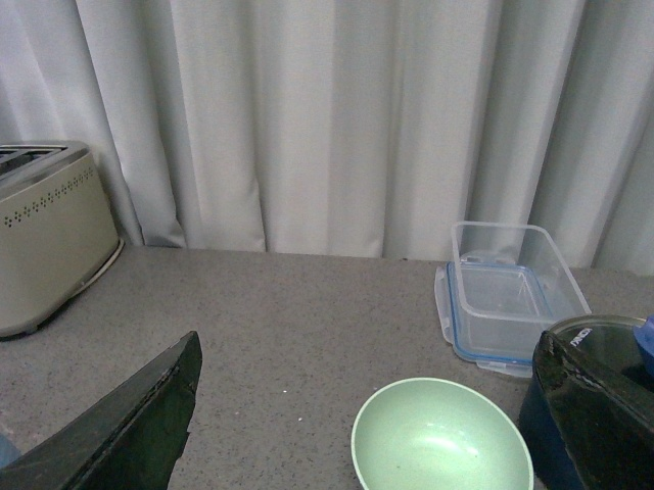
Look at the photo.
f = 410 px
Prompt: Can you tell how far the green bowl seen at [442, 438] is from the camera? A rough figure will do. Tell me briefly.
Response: It's 36 centimeters away.

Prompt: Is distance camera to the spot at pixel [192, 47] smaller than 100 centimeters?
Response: Yes

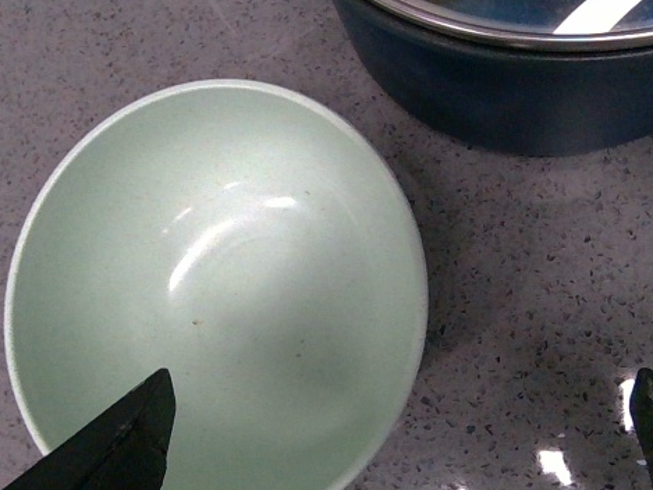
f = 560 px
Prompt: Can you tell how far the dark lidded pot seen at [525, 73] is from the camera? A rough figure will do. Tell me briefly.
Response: It's 13 centimeters away.

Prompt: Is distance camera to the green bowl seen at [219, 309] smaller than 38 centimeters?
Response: Yes

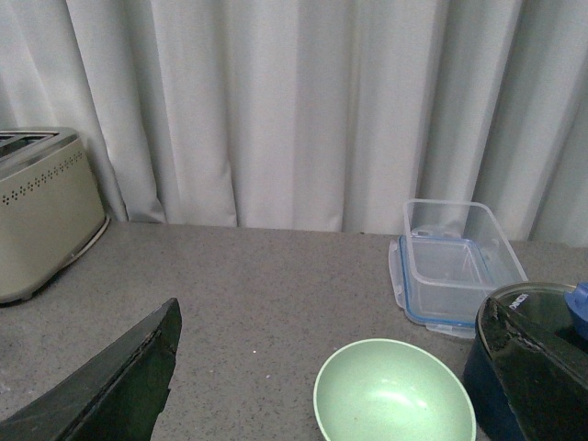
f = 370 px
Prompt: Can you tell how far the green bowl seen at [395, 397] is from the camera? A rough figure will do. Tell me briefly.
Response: It's 36 centimeters away.

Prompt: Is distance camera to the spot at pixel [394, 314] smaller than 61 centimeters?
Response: Yes

